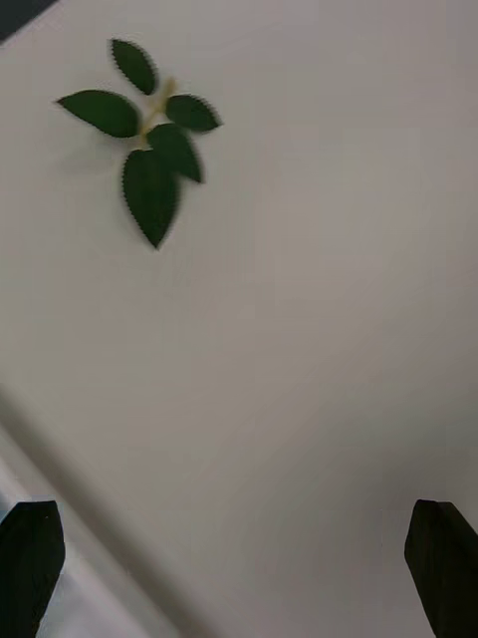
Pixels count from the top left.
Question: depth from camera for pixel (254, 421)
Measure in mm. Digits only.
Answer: 285

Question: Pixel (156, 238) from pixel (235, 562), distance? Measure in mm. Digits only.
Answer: 242

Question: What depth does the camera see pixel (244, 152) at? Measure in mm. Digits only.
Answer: 315

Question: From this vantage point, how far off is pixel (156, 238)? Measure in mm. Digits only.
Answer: 301

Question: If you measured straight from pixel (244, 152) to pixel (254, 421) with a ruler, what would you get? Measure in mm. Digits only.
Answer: 212

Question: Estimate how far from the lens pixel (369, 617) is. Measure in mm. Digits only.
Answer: 268

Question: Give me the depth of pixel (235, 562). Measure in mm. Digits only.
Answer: 270

